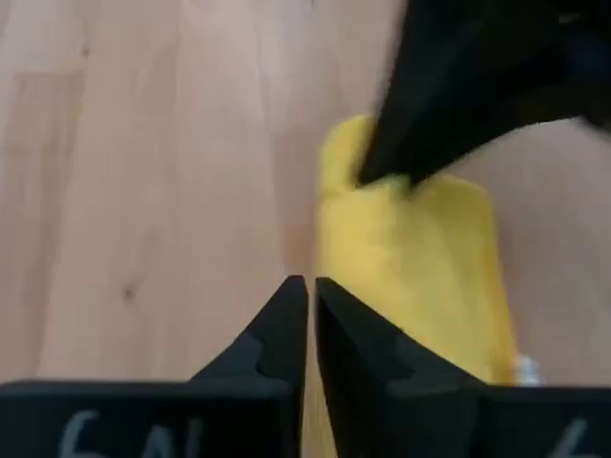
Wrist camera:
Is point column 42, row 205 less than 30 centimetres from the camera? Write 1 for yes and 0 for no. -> 1
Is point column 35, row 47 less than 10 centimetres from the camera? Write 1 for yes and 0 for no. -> 0
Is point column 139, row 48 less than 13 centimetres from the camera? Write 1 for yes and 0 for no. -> 0
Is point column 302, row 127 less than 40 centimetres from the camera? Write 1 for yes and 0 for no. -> 1
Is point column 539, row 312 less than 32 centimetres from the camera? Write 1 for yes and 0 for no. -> 1
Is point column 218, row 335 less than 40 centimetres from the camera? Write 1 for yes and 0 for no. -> 1
